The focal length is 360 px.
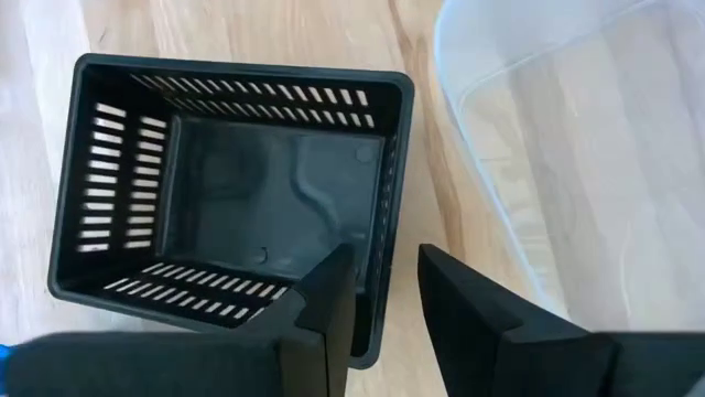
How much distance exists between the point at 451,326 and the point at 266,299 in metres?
0.112

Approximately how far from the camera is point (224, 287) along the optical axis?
0.178m

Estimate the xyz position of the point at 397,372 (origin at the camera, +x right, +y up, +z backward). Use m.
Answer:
(0.022, -0.088, -0.184)

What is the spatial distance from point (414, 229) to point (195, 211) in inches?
4.94

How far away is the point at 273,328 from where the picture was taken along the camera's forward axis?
0.059 m

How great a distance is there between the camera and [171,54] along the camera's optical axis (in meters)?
0.214

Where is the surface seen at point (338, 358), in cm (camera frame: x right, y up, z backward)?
(-0.3, -3.3, -7.5)

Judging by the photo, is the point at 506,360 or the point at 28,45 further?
the point at 28,45

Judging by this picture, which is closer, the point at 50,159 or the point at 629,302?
the point at 629,302

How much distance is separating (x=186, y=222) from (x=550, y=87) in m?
0.208

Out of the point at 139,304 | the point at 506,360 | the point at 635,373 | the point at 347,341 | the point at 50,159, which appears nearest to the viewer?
the point at 635,373

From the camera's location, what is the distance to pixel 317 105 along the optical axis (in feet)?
0.526

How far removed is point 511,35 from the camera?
17.8cm

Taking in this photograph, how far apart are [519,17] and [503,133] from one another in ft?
0.195

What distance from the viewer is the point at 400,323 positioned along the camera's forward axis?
7.26 inches

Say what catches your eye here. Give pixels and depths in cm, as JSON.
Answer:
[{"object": "slotted black basket", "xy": [232, 200], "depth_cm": 20.2}]

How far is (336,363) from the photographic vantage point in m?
0.073

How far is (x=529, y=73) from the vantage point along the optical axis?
176mm
